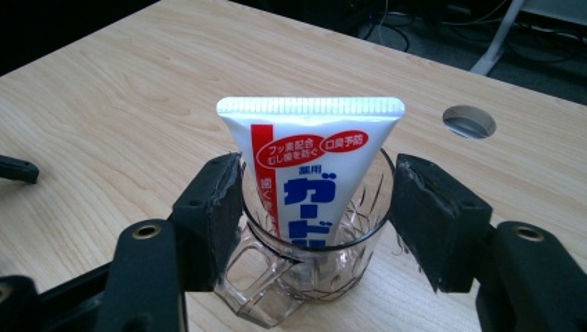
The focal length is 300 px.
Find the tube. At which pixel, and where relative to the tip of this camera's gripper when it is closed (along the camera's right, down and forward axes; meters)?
[312,148], offset (-0.002, -0.012, -0.009)

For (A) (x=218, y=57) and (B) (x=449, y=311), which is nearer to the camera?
(B) (x=449, y=311)

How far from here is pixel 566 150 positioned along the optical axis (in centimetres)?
27.1

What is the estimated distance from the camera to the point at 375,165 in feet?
0.501

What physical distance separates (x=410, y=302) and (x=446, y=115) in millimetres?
205

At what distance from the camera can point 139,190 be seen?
0.276 m

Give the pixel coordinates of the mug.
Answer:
(277, 281)

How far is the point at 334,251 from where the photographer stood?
0.124 meters

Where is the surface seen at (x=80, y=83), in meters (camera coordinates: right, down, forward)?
(-0.278, -0.108, 0.392)

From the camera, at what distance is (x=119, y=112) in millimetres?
348

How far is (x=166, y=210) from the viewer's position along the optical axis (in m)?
0.259

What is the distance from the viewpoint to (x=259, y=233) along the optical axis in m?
0.124

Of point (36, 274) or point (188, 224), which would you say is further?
point (36, 274)

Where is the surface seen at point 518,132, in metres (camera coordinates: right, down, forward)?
(0.218, -0.033, 0.289)

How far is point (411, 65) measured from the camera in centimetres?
36.7

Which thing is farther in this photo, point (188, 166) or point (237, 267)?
point (188, 166)

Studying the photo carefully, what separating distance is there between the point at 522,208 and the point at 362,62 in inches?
9.24

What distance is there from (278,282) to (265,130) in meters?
0.133

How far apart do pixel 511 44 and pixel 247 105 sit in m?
1.823
